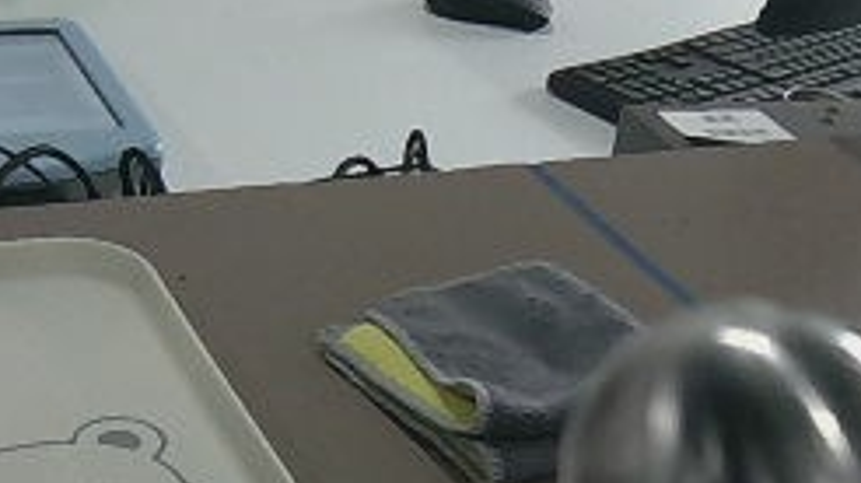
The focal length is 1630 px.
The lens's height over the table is thirty-three centimetres.
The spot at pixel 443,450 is zero centimetres above the table.
